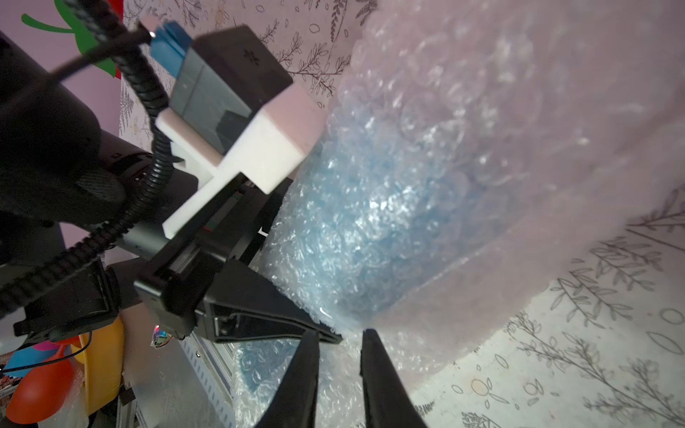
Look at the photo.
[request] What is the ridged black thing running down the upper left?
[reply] a corrugated cable or hose
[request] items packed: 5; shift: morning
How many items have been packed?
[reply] 5 items
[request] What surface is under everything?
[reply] A white cloth or covering printed with leafy sprigs and small ovals.
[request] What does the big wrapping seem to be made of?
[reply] clear plastic bubble wrap
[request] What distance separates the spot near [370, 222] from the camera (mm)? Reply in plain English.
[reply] The camera is 75mm from the spot near [370, 222].
